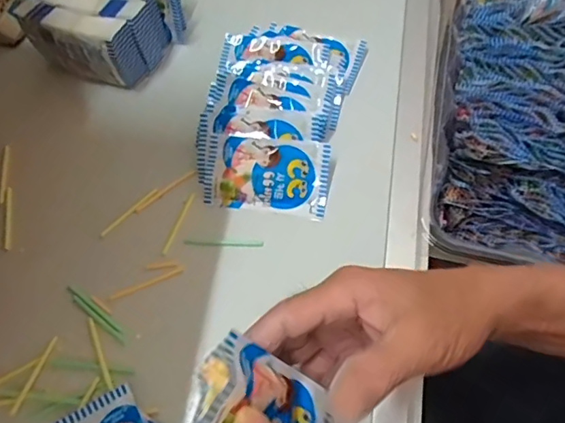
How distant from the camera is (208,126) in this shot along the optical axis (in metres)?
0.440

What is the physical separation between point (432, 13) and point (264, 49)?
0.627 feet

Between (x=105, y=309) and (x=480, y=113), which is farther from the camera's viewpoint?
(x=480, y=113)

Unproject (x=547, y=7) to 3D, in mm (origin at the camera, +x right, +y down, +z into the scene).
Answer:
(286, -221, 550)

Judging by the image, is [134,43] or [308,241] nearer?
[308,241]

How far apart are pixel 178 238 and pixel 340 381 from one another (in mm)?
227

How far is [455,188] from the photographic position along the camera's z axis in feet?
1.666

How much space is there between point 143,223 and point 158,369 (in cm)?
19.5

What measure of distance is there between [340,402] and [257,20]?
73.4cm

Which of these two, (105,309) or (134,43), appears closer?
(105,309)

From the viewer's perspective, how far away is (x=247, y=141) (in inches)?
17.14

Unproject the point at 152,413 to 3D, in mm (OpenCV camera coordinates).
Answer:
(-89, 139, 351)

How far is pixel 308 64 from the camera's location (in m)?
0.488

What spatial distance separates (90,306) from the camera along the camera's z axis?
0.392 metres

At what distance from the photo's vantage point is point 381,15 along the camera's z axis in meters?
0.794

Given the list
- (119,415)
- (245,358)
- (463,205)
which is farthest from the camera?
(463,205)

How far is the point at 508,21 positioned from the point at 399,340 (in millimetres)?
446

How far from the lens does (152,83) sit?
522 mm

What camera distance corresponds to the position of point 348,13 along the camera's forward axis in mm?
801

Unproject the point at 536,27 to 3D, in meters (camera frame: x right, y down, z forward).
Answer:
(0.275, -0.200, 0.552)

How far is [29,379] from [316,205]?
0.254m

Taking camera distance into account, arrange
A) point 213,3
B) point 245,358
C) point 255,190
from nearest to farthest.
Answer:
point 245,358
point 255,190
point 213,3

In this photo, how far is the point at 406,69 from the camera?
51.6cm
